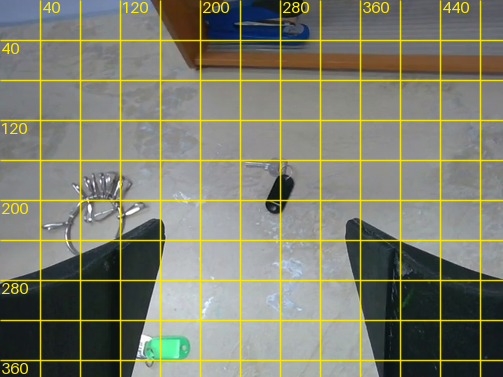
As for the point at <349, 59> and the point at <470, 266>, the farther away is the point at <349, 59>.
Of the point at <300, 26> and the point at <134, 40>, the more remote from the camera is the point at <134, 40>.
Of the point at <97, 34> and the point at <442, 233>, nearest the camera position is the point at <442, 233>.
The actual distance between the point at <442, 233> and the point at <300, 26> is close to 31.6 cm.
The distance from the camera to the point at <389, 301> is 10.2 cm.
